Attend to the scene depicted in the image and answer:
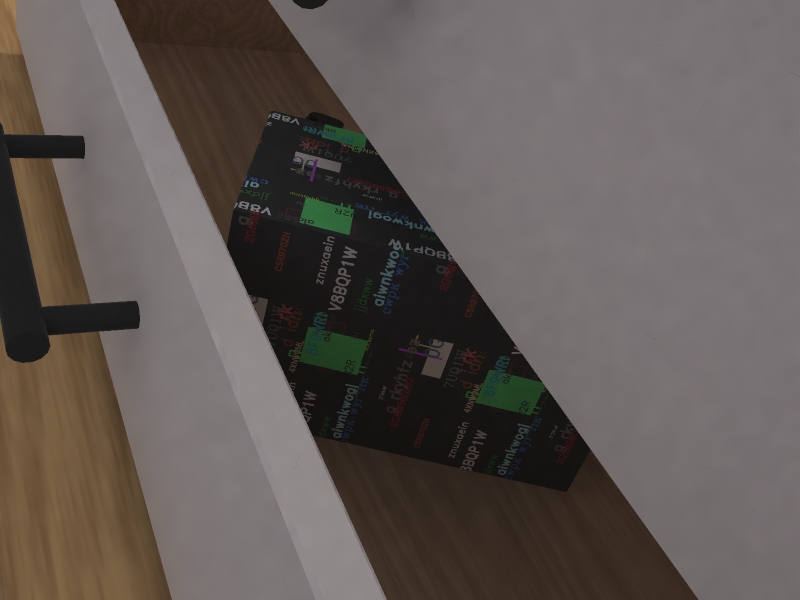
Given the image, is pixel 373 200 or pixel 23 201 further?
pixel 23 201

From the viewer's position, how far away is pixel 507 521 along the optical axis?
0.970ft

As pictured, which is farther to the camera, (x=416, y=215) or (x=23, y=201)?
(x=23, y=201)

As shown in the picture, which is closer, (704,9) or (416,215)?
(704,9)

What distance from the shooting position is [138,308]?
0.846 ft

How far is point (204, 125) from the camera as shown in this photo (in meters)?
0.44

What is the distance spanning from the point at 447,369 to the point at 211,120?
0.742 feet

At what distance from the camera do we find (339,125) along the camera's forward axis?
472mm

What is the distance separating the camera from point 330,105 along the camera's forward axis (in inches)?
19.50

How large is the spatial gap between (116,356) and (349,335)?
7.7 centimetres

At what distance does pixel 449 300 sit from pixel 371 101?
0.06 metres

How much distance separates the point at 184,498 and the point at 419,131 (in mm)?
108

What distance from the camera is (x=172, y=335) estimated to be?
0.742 feet

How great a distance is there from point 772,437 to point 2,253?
21.0 cm

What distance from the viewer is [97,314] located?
25.2 centimetres

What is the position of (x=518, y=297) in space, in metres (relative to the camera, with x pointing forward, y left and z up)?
(0.196, -0.025, 0.001)

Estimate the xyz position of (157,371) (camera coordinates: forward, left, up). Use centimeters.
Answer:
(24.3, 6.4, -1.9)

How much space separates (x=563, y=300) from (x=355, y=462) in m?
0.14

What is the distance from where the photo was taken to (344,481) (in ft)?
0.95

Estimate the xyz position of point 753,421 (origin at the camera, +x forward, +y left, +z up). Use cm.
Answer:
(14.3, -5.5, -1.9)

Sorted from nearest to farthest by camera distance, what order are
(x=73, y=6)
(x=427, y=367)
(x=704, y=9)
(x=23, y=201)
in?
(x=704, y=9), (x=427, y=367), (x=73, y=6), (x=23, y=201)

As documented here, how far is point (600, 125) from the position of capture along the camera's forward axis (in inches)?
6.67

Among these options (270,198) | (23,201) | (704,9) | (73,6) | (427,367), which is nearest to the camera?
(704,9)
